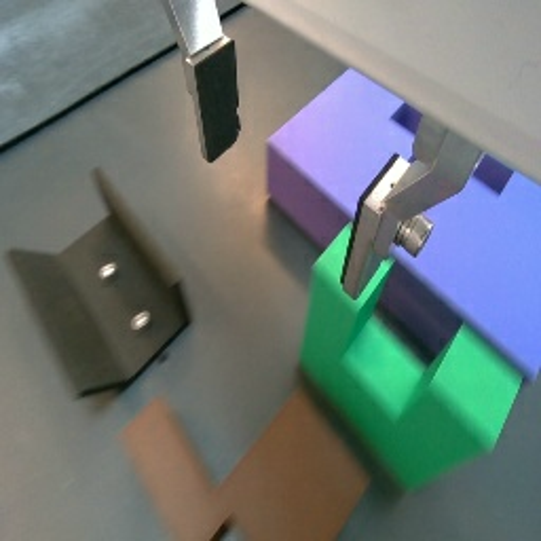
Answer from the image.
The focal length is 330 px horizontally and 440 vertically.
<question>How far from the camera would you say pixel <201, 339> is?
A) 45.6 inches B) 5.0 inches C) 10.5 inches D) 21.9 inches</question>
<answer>C</answer>
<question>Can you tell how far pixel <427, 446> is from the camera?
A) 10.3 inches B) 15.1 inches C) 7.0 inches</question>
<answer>C</answer>
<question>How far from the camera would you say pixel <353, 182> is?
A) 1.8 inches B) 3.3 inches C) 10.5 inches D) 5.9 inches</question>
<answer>C</answer>
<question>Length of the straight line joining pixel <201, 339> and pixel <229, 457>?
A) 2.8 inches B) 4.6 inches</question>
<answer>A</answer>
